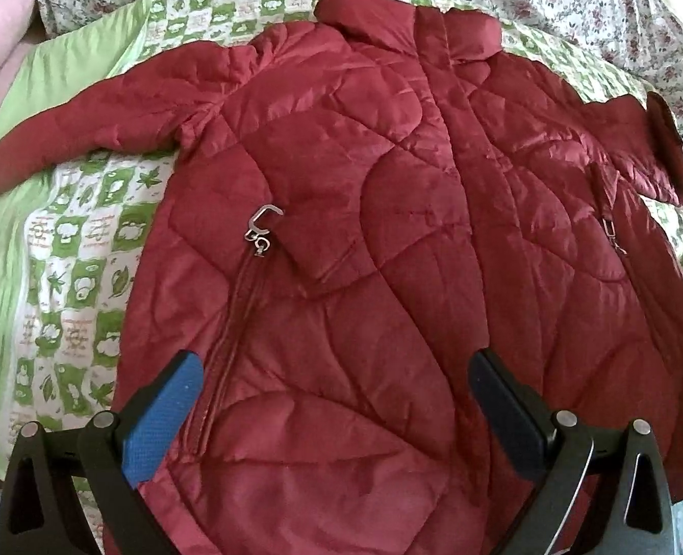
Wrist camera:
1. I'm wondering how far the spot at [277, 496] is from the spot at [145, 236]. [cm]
21.9
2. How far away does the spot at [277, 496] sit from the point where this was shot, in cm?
13.3
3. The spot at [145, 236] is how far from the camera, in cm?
22.6
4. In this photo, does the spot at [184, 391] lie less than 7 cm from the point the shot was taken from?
No.
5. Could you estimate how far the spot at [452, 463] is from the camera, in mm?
163
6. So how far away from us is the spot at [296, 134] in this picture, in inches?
9.2
